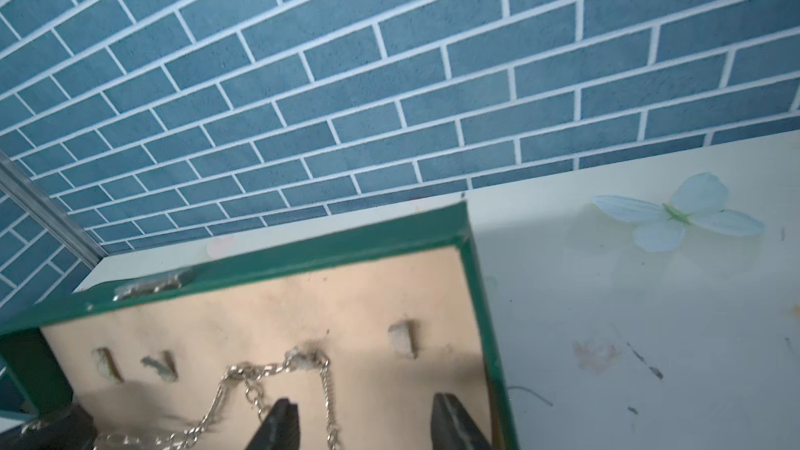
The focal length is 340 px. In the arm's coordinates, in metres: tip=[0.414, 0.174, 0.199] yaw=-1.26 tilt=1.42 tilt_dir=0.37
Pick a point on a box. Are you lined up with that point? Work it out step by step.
Box: at (322, 292)
Going straight down, the gripper lands: below the picture
Offset right in the picture ~ -0.015 m
Offset up in the picture ~ 0.045 m
Picture right, in the arm's axes = (cos(yaw), sin(yaw)) = (cos(-1.26), sin(-1.26)) = (0.306, -0.952)
Picture up, in the arm's axes = (-sin(yaw), cos(yaw)) = (0.952, 0.306)
Move = offset right * picture right + offset up * picture up = -0.015 * (0.306, -0.952) + 0.045 * (0.952, 0.306) = (0.038, 0.028) m
Goal = tip + move = (0.414, 0.174) + (0.038, 0.028) = (0.452, 0.202) m
Length of the move = sqrt(0.038**2 + 0.028**2) = 0.047 m
Lined up (within 0.02 m)? 0.047 >= 0.02, so no
